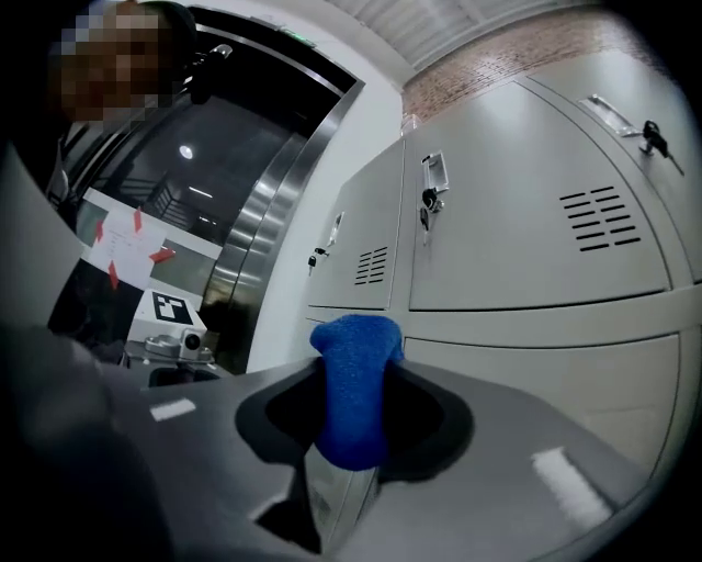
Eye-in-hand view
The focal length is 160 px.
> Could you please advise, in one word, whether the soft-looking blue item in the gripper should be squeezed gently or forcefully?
Gently
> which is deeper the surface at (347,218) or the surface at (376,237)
the surface at (347,218)
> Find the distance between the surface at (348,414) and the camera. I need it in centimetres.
roughly 7.5 centimeters
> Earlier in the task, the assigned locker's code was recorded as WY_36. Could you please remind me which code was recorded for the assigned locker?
The code recorded for the assigned locker was WY_36.
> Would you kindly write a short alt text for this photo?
A gripper holds a blue item in front of a row of closed lockers.
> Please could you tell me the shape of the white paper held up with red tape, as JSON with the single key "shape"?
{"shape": "rectangle"}
